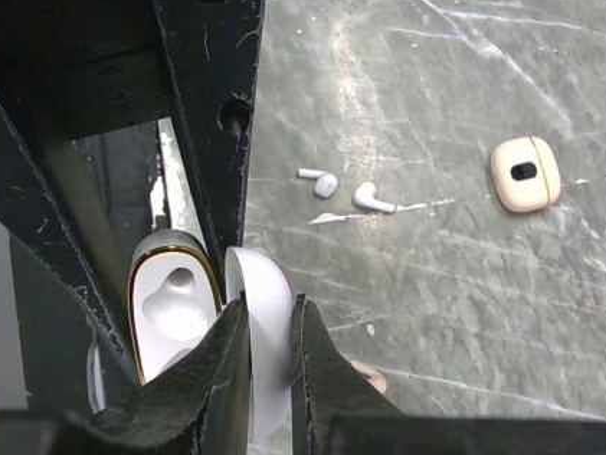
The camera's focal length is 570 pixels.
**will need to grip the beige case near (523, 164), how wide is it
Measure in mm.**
It measures about 46 mm.

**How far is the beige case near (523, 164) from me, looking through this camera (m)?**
I'd estimate 0.404 m.

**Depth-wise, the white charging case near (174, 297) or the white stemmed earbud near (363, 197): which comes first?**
The white charging case is in front.

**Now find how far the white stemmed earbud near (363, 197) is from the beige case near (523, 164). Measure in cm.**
They're about 11.6 cm apart.

